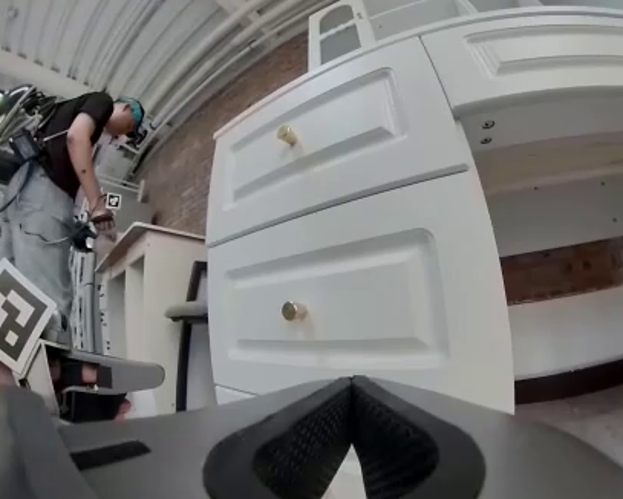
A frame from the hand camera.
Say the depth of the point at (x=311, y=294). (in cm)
24.7
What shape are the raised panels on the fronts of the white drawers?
They are rectangular.
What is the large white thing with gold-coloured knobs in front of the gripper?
It is a white piece of furniture with drawers, like a desk.
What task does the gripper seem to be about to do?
Possibly opening a drawer
